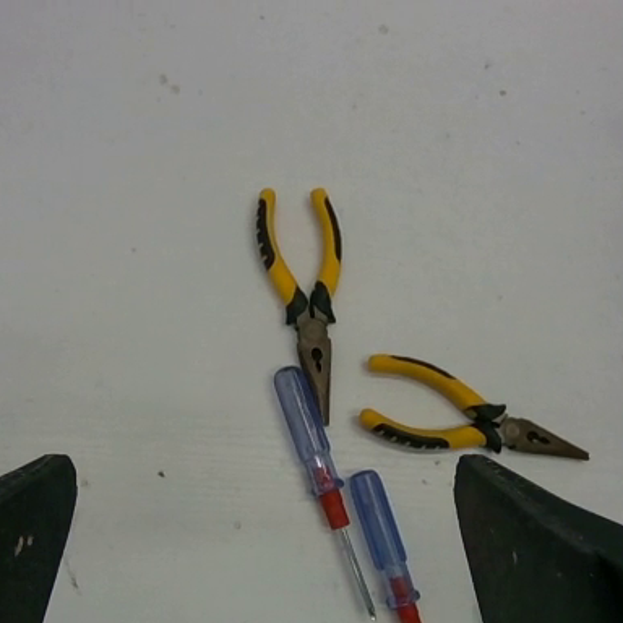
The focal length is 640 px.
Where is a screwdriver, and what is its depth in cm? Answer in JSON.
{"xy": [300, 409], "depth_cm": 38.4}
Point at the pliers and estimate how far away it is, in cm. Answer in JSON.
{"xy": [490, 430], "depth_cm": 40.6}
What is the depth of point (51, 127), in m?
0.42
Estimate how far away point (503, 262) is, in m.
0.46
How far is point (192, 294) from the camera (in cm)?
40.5
